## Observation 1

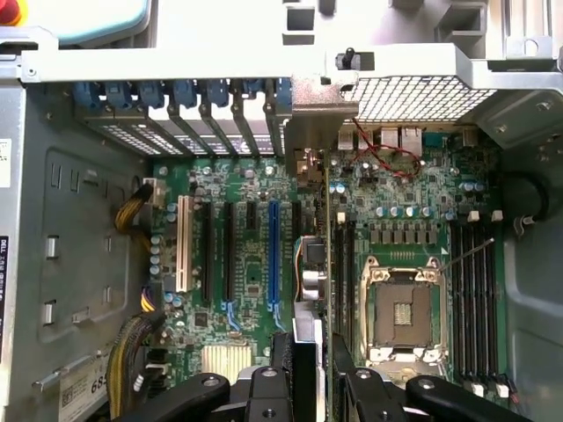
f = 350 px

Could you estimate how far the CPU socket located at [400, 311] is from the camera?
0.309 m or so.
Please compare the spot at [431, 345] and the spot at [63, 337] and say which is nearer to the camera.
The spot at [63, 337] is the nearer one.
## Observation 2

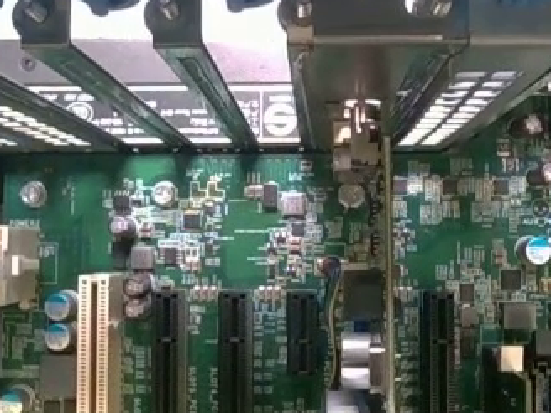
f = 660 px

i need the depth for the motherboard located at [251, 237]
0.209 m from the camera.
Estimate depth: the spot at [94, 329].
The spot at [94, 329] sits about 0.197 m away.
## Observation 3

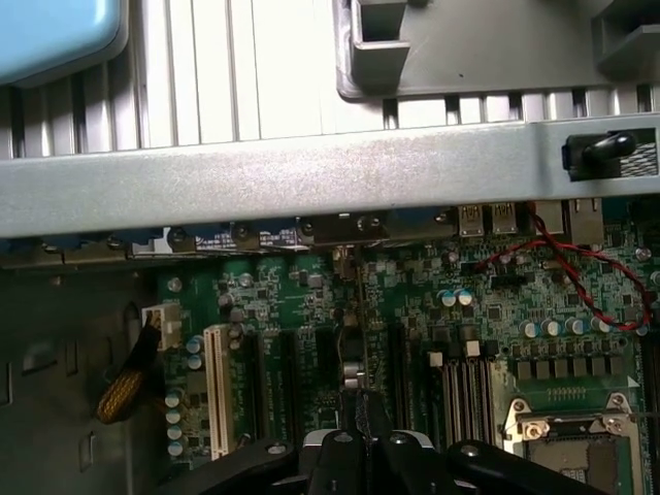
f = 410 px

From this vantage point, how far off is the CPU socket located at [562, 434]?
It's 0.228 m away.
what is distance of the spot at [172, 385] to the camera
It's 0.236 m away.
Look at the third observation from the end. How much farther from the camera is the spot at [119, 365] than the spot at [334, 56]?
Looks like 0.061 m.
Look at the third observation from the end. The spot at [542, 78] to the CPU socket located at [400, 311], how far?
My estimate is 0.206 m.
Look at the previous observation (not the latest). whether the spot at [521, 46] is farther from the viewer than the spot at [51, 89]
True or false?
False
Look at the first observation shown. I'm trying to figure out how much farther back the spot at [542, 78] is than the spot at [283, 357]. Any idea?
Something like 0.071 m.
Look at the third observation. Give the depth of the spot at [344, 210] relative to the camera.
Looks like 0.085 m.
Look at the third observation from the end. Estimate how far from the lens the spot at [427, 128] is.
It's roughly 0.297 m from the lens.
